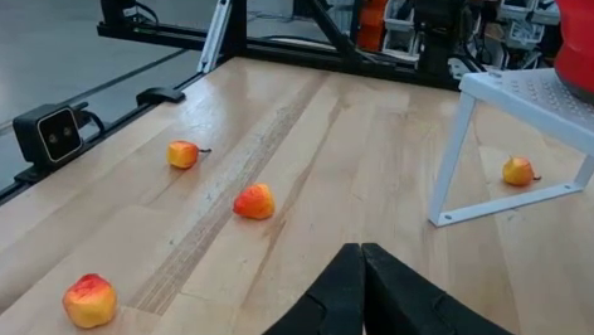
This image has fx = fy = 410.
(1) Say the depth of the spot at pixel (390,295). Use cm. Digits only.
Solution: 7.2
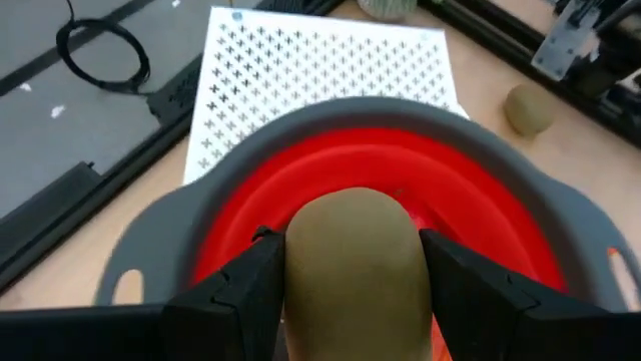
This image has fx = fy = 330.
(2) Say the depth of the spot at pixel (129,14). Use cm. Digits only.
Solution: 142.5
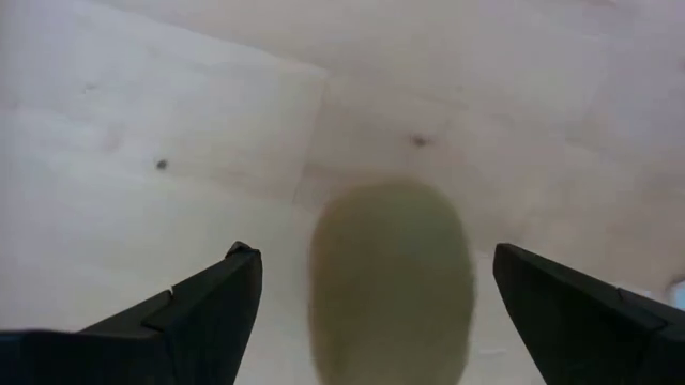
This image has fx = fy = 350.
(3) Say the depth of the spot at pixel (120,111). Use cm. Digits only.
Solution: 11.1
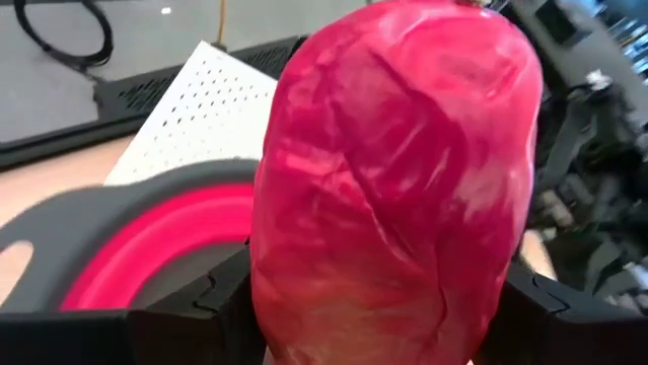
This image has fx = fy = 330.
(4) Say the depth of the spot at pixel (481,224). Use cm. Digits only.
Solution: 6.2
